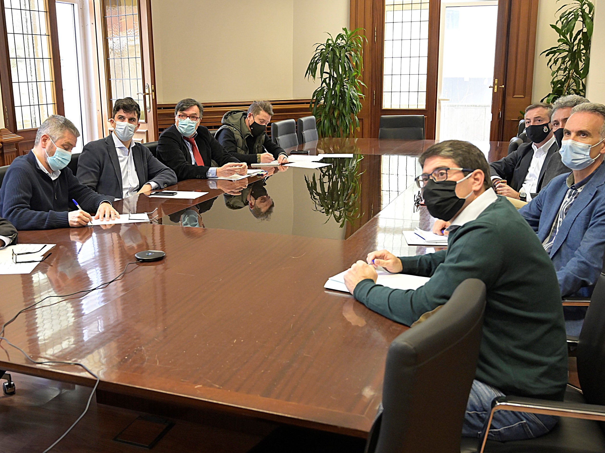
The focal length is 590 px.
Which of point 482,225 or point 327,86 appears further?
point 327,86

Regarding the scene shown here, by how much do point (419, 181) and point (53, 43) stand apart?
6291mm

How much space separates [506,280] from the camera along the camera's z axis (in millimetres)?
1430

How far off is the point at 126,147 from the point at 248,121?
155 centimetres

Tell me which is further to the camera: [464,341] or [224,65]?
[224,65]

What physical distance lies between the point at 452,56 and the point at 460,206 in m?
8.61

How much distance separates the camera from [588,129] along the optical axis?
239cm

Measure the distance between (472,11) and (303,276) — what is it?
8459 mm

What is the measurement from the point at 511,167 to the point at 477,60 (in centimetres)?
574

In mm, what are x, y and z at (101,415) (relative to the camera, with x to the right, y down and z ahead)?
(-839, 791, 2425)

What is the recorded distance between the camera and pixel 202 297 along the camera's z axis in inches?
70.4

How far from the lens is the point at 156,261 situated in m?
2.15

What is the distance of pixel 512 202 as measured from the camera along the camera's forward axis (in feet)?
10.4

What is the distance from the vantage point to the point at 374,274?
181 cm

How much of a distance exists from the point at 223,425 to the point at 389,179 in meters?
2.18

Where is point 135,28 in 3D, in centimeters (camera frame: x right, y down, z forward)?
(-193, -228, 669)

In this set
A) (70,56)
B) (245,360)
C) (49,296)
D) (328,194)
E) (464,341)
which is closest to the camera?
(464,341)

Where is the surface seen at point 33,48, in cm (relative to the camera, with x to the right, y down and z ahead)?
(-303, -201, 650)

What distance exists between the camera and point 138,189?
3786 millimetres

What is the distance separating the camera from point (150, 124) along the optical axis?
6.98 m

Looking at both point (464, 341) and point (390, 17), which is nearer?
point (464, 341)

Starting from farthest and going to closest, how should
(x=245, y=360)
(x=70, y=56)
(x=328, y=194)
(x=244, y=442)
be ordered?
(x=70, y=56) → (x=328, y=194) → (x=244, y=442) → (x=245, y=360)

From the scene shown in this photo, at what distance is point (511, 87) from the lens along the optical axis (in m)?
7.96
